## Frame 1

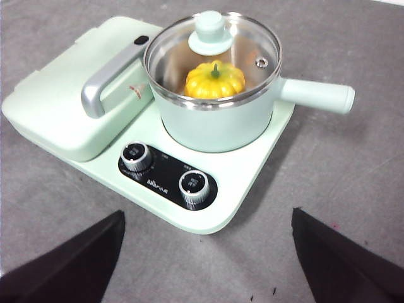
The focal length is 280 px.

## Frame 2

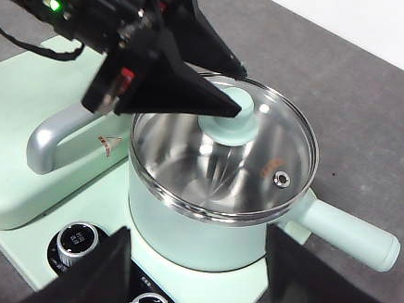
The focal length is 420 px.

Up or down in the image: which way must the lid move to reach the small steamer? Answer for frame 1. down
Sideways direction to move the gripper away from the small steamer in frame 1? left
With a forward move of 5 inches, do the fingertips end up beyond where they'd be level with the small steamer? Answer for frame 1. no
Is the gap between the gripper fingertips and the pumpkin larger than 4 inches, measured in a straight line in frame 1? yes
